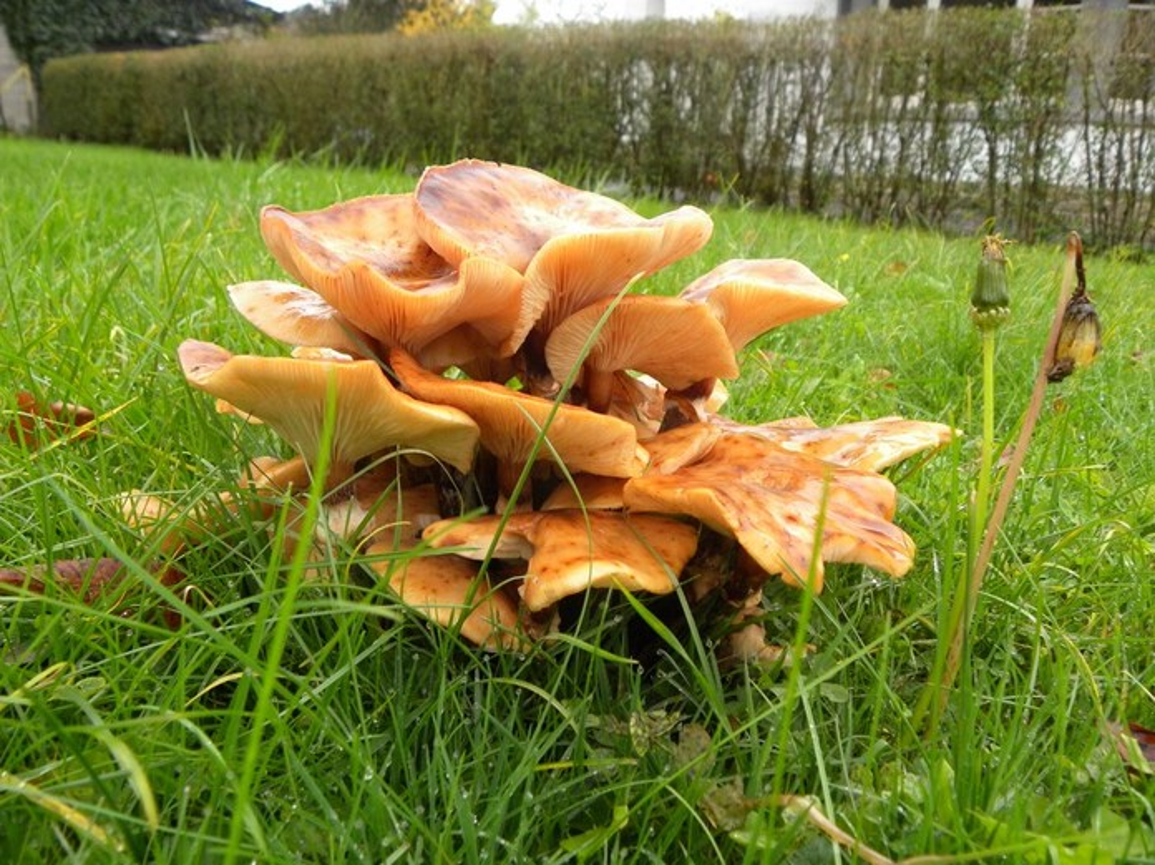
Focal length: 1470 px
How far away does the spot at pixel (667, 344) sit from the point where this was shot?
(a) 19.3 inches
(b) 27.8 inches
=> a
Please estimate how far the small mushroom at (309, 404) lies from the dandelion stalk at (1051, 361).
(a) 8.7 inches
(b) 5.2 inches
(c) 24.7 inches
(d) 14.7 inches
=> a
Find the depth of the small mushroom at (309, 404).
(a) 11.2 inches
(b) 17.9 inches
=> b
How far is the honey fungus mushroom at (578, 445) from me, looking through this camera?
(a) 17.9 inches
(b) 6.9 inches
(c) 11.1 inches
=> a
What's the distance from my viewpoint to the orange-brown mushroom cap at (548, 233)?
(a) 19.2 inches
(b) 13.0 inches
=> a
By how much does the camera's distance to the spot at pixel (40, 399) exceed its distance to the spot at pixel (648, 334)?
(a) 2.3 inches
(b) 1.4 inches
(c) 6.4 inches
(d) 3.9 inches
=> d
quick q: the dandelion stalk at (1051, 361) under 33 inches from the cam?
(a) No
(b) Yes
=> b
